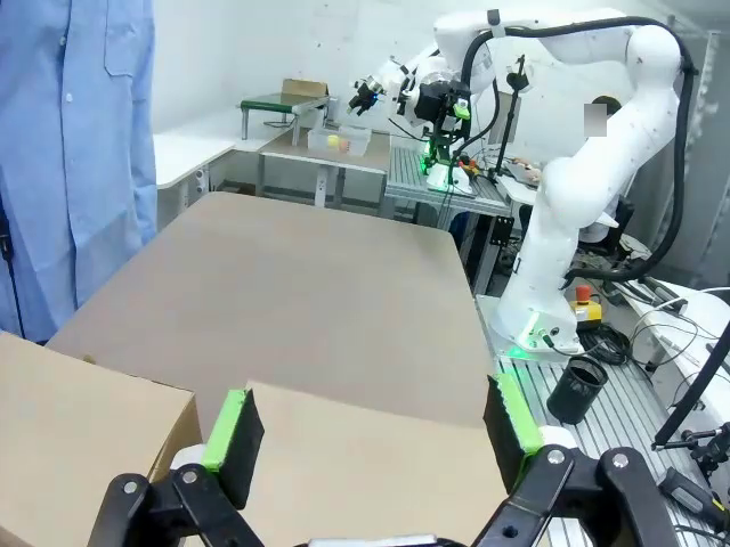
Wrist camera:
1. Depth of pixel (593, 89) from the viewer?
2.547 meters.
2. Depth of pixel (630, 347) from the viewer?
0.669 meters.
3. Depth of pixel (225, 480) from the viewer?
0.099 meters.
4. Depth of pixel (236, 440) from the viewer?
0.111 meters.
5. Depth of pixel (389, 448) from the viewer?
0.311 meters.
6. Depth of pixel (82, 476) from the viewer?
0.208 meters.
